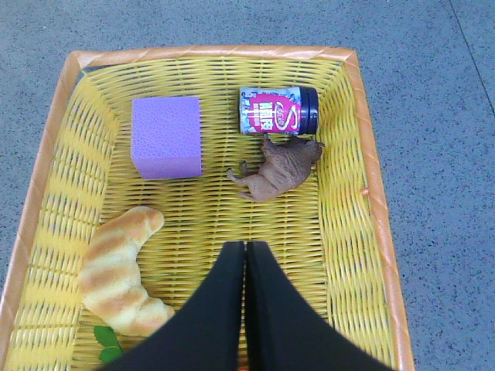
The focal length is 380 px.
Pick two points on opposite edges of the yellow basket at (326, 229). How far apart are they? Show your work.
Real size ≈ 29.3 cm
Edge pixels: (25, 207), (386, 207)
Apparent size = 386 - 25 = 361 px
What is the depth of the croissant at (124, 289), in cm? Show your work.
Real size ≈ 10.0 cm
Edge pixels: (117, 217), (130, 335)
Apparent size = √((130 - 117)² + (335 - 217)²) = 119 px
Depth = focal length × real size / apparent size = 380 × 10.0 / 119 = 31.9 cm
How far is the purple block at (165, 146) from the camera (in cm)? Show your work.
Real size ≈ 7.6 cm
Edge pixels: (164, 98), (167, 177)
Apparent size = √((167 - 164)² + (177 - 98)²) = 79 px
Depth = focal length × real size / apparent size = 380 × 7.6 / 79 = 36.6 cm
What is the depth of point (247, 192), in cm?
38.2
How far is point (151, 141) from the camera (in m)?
0.338
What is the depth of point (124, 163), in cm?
39.3
